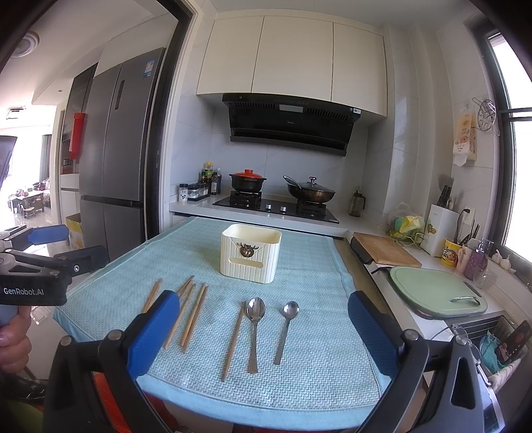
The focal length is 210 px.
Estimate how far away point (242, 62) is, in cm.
100.8
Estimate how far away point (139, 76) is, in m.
0.869
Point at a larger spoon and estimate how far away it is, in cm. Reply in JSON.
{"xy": [255, 308], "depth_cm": 43.8}
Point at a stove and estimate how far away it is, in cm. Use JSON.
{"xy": [241, 200], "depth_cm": 131.6}
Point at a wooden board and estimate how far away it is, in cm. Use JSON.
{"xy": [385, 251], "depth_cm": 69.2}
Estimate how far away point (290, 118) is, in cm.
125.9
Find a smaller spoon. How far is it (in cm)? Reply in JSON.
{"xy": [291, 310], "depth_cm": 44.5}
